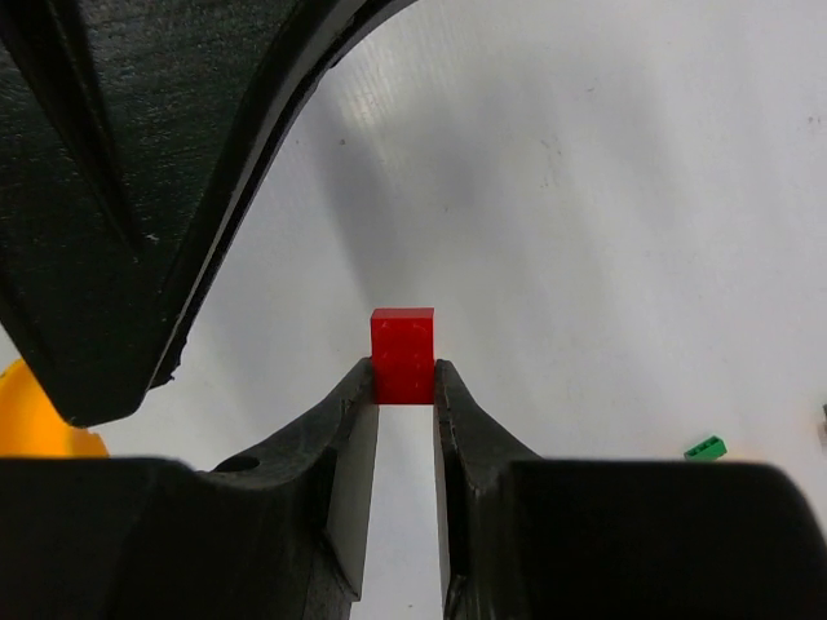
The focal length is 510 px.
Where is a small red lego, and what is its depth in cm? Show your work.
Location: (401, 330)
Endpoints: (372, 355), (433, 355)
Size in the image = 433 - 372 = 61 px
True size ≈ 1.5 cm
Distance = focal length × true size / size in the image = 510 × 1.5 / 61 = 12.5 cm
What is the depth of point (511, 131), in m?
0.274
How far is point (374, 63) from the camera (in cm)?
25.8
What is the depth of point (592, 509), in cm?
3.2
